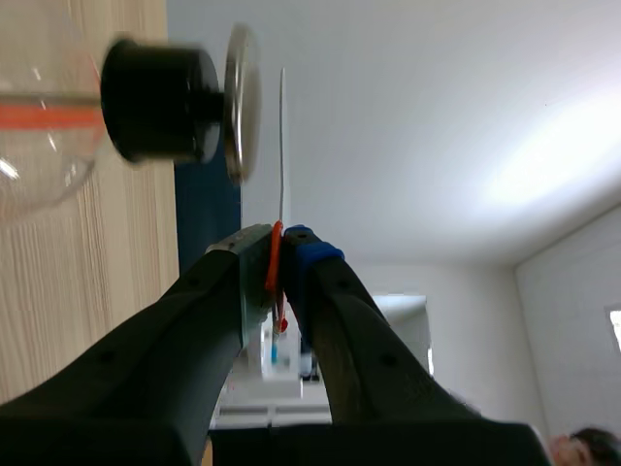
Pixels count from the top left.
closer to camera: point 231,394 or point 359,135? Depth-wise, of point 231,394 and point 359,135, the nearer is point 359,135.
For point 426,276 and point 467,231, how much farther from the camera is the first in meters? The front-to-back separation from point 467,231 back to point 426,276 is 0.51 m.
At what distance from the camera does point 442,171 appear in meters? Seen from the camera, point 442,171 lies at a depth of 1.75 m.
hey which is further back, point 329,216 or point 390,277 Out of point 329,216 and point 390,277, the one further from the camera is point 390,277.
From point 231,394, how far is point 359,135 in meters? As the crow flies, point 231,394 to point 359,135 is 1.67 m.
